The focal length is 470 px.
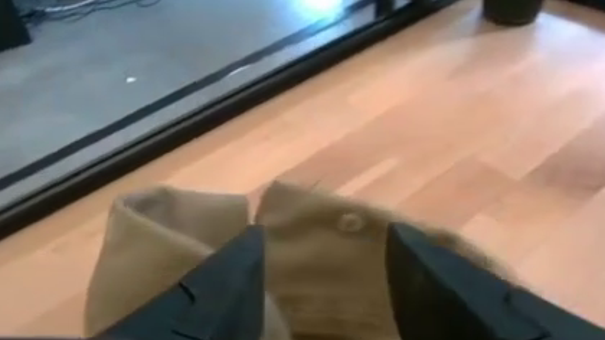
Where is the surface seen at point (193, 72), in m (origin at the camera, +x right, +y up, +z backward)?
(-0.503, 0.446, -2.105)

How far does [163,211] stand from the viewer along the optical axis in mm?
174

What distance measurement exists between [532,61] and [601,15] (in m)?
0.145

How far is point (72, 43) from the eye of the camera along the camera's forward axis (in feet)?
7.753

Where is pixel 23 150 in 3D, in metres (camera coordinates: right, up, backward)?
(-1.123, 0.078, -1.790)

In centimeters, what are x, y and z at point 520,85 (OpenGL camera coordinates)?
(22.8, 8.9, -50.4)

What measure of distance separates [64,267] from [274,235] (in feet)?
0.920

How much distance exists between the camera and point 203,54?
2.210 meters

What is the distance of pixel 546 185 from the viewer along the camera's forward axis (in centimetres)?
40.7

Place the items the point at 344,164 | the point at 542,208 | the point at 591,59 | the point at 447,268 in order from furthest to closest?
the point at 591,59, the point at 344,164, the point at 542,208, the point at 447,268

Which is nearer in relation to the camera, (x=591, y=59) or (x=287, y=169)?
(x=287, y=169)

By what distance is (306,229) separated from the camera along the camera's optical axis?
0.169 metres

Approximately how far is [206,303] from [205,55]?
225.1cm

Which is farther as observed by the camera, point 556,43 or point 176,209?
point 556,43

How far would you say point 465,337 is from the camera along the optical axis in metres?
0.072

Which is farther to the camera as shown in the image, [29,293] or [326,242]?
[29,293]

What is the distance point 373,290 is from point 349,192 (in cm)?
24.9

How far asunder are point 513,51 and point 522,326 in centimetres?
55.5

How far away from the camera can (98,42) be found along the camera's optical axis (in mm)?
2358

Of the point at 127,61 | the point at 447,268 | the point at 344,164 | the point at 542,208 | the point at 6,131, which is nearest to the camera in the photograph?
the point at 447,268

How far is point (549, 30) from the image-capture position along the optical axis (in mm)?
576

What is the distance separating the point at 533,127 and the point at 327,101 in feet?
0.659

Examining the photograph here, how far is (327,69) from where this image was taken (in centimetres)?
54.4
